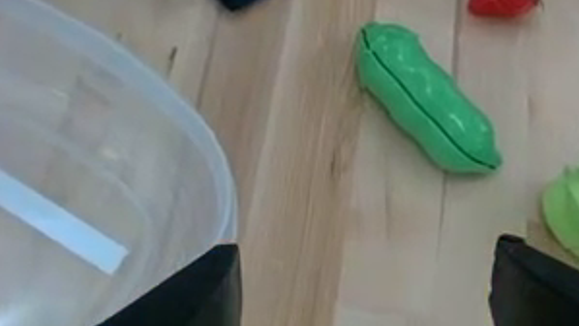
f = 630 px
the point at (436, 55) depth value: 0.326 m
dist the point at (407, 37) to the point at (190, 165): 0.117 m
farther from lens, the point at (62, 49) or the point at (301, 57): The point at (301, 57)
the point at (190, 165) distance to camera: 0.281 m
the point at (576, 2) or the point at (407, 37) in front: The point at (407, 37)
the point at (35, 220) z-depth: 0.255 m
